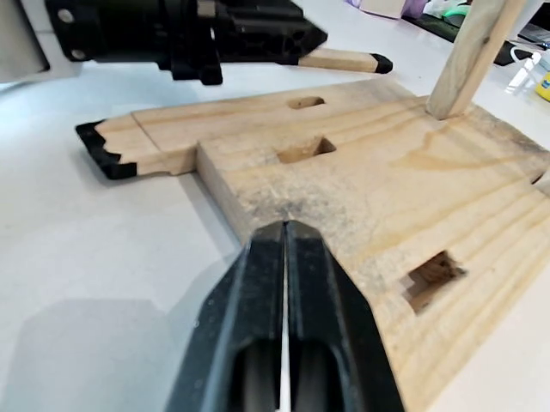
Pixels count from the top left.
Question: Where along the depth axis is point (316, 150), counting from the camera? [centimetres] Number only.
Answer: 15.8

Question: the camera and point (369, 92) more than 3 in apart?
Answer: yes

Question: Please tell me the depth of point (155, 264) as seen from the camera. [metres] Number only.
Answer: 0.117

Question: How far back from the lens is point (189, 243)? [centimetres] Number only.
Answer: 12.7

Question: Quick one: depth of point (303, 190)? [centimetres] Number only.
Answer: 12.5

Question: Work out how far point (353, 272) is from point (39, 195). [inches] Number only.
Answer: 6.0

